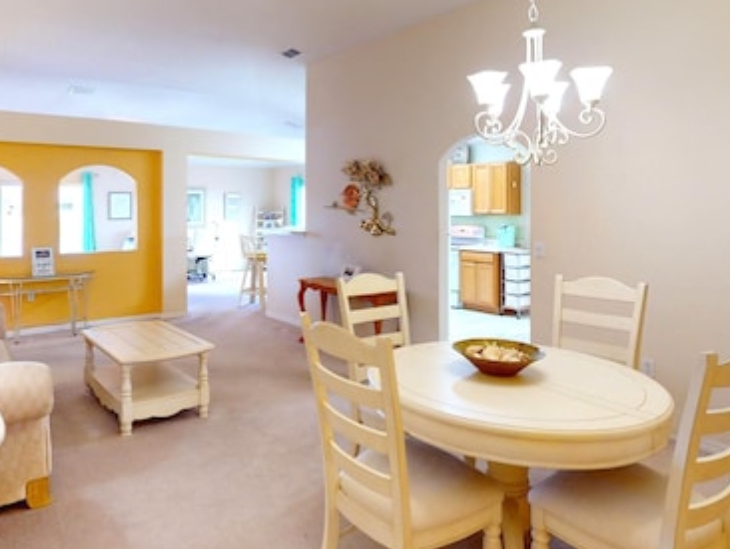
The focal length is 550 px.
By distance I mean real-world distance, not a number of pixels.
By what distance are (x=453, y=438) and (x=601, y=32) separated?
2.79m

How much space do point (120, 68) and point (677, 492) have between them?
5926mm

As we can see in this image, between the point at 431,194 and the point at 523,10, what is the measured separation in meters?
1.50

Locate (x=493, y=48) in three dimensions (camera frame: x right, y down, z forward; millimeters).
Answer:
(919, -1644, 3918)

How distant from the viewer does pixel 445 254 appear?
453 cm

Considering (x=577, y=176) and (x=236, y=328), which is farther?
(x=236, y=328)

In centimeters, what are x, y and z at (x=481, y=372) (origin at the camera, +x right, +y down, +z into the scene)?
(41, 34, 211)

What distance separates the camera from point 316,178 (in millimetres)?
5670

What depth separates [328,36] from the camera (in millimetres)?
4714

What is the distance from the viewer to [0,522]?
7.81ft

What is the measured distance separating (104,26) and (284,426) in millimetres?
3481

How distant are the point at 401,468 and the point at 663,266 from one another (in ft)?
7.61

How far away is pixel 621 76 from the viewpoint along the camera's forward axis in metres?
3.29

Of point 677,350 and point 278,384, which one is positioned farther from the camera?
point 278,384

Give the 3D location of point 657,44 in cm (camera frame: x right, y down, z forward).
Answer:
(163, -131, 312)

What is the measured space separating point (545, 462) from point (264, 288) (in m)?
6.05

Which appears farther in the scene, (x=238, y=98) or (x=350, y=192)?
(x=238, y=98)

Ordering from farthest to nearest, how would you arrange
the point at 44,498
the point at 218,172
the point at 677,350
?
the point at 218,172, the point at 677,350, the point at 44,498

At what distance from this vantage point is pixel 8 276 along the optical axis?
5650mm

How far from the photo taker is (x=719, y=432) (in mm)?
1503

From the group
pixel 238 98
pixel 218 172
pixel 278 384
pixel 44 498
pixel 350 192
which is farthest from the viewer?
pixel 218 172

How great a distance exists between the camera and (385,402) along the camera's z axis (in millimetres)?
1618

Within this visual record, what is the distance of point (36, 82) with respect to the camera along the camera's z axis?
6.09m
